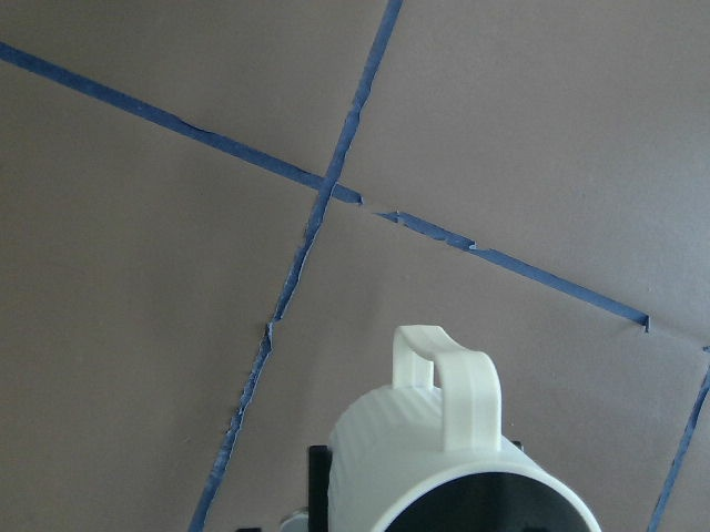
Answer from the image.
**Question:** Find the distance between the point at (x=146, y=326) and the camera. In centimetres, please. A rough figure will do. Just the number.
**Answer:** 35

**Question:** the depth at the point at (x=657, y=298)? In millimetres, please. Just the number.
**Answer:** 451

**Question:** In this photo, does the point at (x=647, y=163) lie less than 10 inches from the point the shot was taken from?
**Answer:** Nope

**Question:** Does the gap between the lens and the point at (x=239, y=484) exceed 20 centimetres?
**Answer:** Yep

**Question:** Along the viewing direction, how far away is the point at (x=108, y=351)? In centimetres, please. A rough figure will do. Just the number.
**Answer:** 35

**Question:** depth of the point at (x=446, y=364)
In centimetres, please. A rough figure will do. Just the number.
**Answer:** 18

